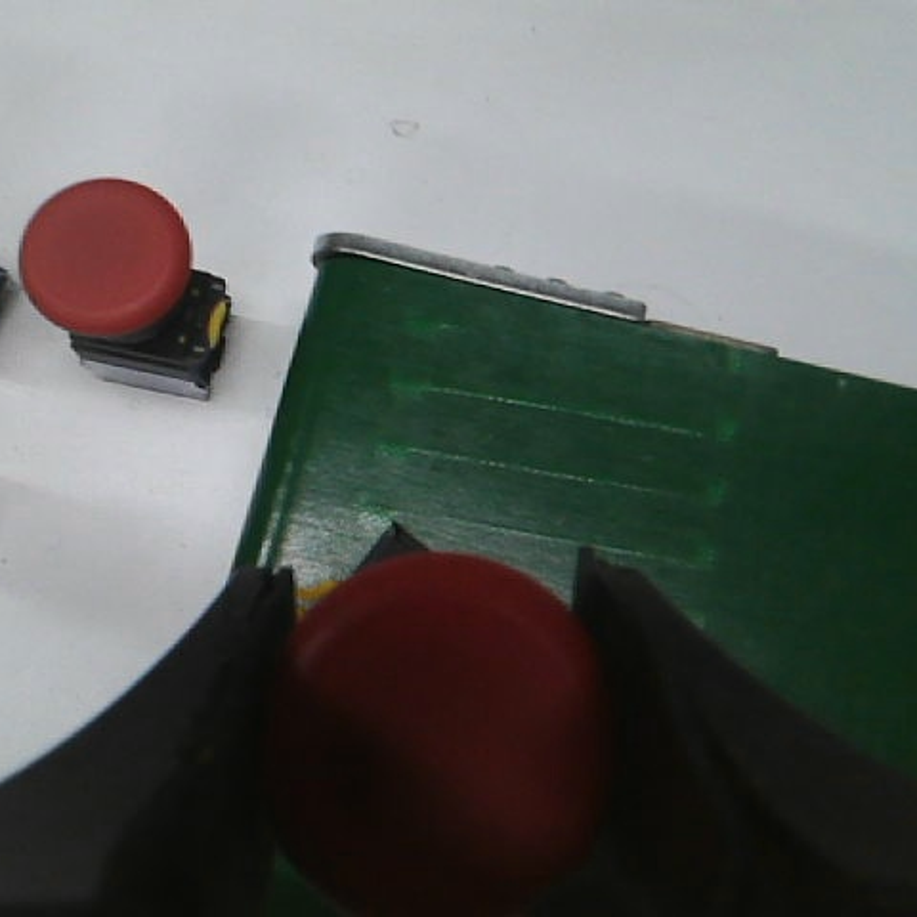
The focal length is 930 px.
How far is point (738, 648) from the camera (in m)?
0.21
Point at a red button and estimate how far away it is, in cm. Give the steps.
Position in the image: (107, 243)
Edge pixels: (21, 257), (190, 257)
Apparent span = 190 - 21 = 169 px
Real span ≈ 3.7 cm
Depth = focal length * real span / apparent span = 930 * 3.7 / 169 = 20.4 cm
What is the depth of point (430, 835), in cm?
9.8
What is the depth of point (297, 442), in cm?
21.3
